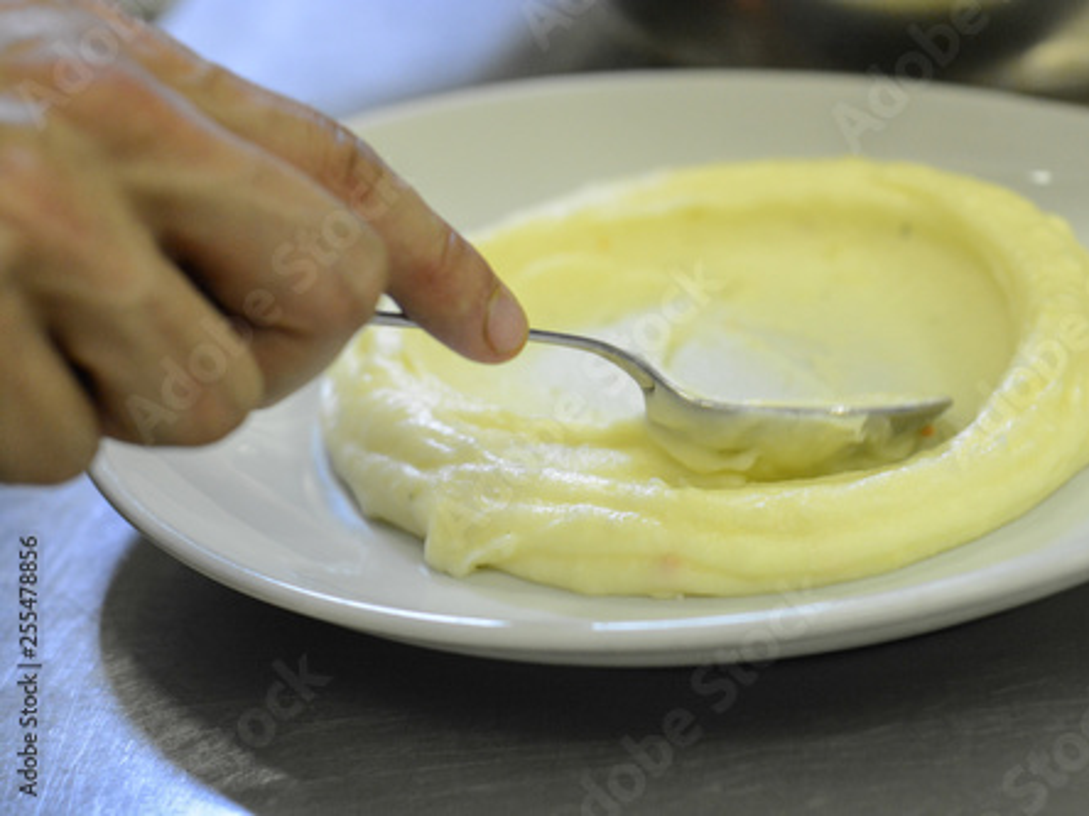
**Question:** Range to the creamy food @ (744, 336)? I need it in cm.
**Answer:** approximately 49.2 cm

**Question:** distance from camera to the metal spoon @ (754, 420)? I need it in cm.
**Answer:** approximately 43.0 cm

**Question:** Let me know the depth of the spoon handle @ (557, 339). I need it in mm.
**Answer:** approximately 429 mm

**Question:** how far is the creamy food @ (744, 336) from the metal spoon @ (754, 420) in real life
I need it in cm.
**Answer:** approximately 6.6 cm

